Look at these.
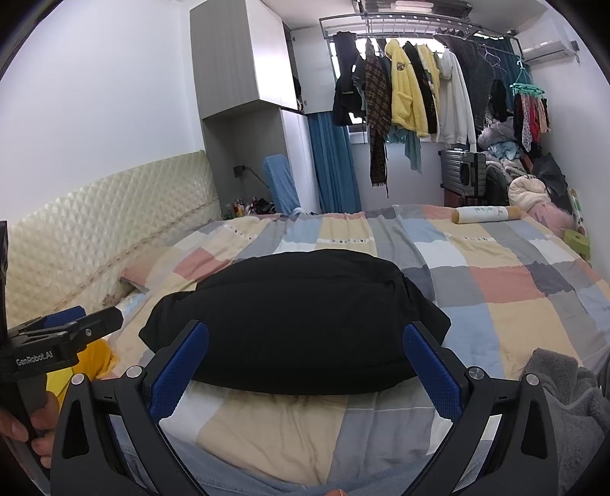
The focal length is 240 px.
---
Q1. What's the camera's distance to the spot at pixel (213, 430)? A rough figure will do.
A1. 30 cm

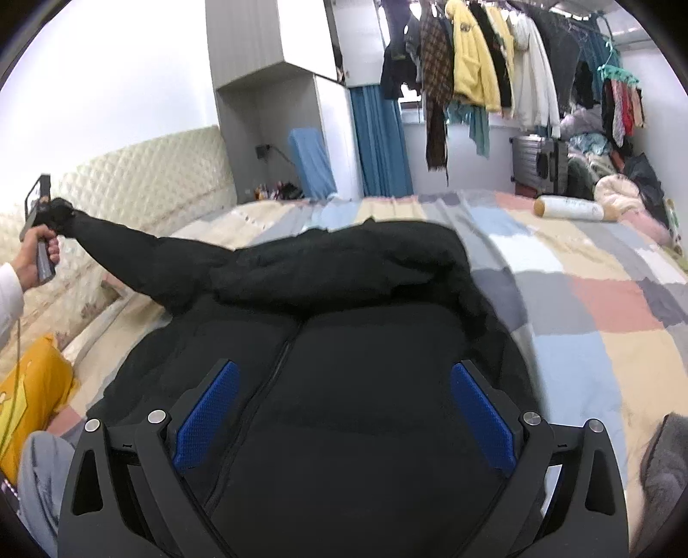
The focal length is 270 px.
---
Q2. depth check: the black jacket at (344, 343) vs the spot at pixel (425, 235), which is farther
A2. the spot at pixel (425, 235)

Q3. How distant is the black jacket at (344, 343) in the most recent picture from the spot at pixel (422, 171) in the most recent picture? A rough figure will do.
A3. 216 cm

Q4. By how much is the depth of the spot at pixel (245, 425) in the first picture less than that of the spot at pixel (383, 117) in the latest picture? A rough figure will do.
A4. 149 cm

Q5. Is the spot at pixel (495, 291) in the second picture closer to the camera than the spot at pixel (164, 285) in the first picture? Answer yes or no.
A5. yes

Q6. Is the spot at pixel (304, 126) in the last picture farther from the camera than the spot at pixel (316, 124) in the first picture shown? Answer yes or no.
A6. no

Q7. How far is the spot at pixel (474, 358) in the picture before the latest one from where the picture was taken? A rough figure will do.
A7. 32 cm

